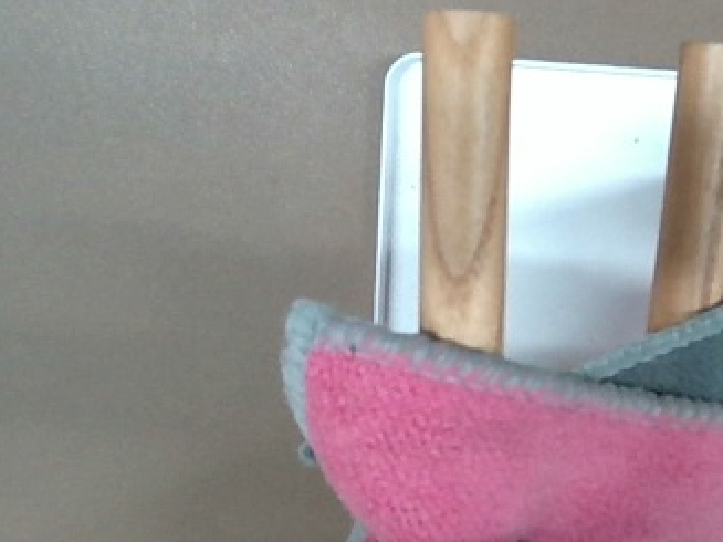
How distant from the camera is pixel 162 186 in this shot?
28.3 centimetres

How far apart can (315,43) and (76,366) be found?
0.434 ft

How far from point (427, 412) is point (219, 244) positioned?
6.40 inches

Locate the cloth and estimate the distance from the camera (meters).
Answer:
[631, 485], 0.148 meters

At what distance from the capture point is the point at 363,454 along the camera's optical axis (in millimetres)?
135

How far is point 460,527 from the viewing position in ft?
0.46

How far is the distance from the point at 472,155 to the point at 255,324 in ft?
0.54

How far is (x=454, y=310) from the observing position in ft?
0.46

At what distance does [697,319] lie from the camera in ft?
0.52

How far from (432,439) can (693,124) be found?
0.07 m

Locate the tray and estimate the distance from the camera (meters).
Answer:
[578,186], 0.255 meters

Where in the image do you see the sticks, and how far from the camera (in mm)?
(467, 173), 133 mm

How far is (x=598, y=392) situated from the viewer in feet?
0.47

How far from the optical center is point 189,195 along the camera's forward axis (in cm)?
28.2

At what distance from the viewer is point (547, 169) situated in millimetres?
255

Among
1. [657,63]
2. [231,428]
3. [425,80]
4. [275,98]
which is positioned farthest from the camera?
[231,428]

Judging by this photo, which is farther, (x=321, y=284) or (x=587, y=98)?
(x=321, y=284)

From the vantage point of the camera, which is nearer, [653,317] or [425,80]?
[425,80]

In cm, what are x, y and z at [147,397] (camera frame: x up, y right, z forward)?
(-4.2, -7.0, 29.8)

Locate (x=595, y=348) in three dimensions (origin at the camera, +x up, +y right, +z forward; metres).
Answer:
(-0.025, 0.075, 0.266)
